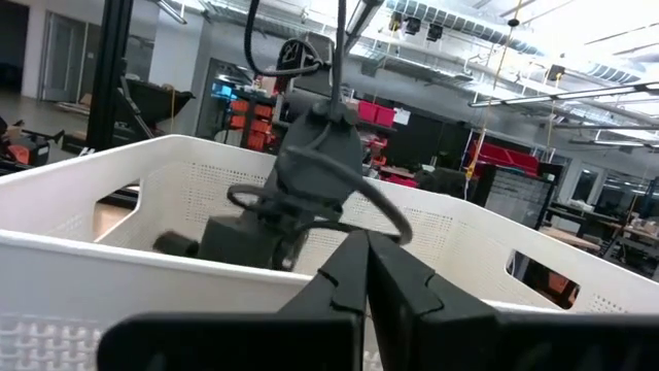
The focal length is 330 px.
[request] For this image, determine the depth of the spot at pixel <211, 68>. (Unit: feet) Format: JSON
[reply] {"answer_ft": 16.9}
[request] What distance is there between the spot at pixel <211, 68> and the spot at pixel <521, 121>? (Unit: feet) Format: JSON
[reply] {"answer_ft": 15.8}
[request] In terms of distance from the camera, does the spot at pixel <397, 99> exceed the spot at pixel <466, 178>? Format: JSON
[reply] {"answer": true}
[request] Which is farther away in this picture, the spot at pixel <450, 99> or the spot at pixel <182, 176>? Format: JSON
[reply] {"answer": "spot at pixel <450, 99>"}
[request] Can you measure the spot at pixel <397, 99> to the spot at pixel <209, 47>? (Unit: feet) Format: JSON
[reply] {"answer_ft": 9.8}
[request] How far is the spot at pixel <521, 121> from where the picture was taken? (Unit: feet) Format: JSON
[reply] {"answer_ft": 16.4}
